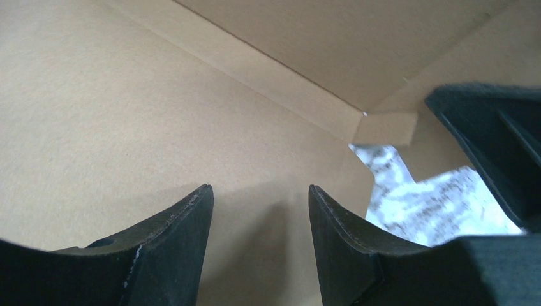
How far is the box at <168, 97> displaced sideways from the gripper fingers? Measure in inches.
2.1in left.
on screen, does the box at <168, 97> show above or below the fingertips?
Above.
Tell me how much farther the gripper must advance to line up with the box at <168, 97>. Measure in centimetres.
4.8cm.
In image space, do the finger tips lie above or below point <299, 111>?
Below.
